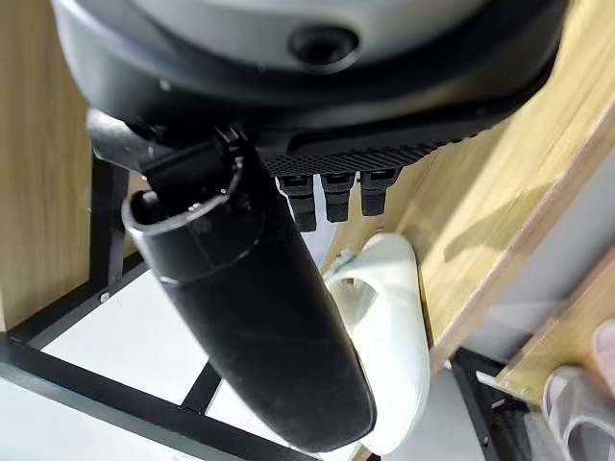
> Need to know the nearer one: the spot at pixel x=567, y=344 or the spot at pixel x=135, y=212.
spot at pixel x=135, y=212
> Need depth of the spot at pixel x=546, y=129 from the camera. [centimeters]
16.9
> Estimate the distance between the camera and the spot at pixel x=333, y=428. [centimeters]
9.5
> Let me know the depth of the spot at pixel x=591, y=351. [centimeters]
43.8
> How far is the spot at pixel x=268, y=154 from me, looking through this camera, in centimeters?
6.6
